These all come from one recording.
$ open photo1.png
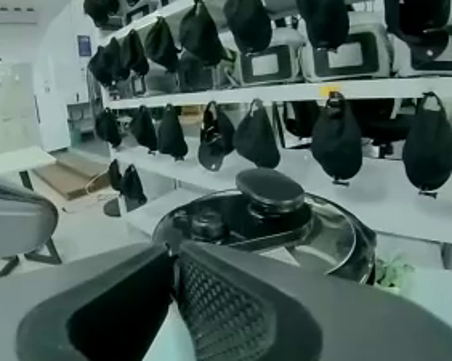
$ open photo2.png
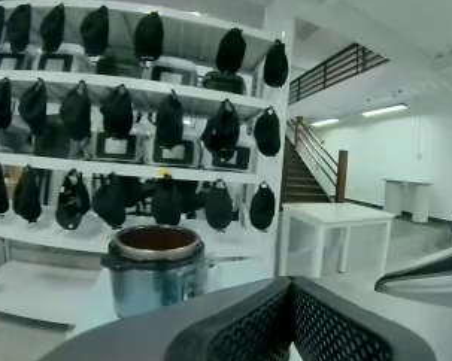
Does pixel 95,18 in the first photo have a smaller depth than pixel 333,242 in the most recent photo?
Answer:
yes
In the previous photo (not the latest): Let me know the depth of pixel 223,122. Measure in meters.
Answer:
0.945 m
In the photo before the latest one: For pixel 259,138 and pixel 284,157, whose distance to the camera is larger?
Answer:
pixel 284,157
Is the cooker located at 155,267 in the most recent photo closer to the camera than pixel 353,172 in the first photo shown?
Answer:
yes
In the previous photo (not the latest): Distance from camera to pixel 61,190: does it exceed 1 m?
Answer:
yes
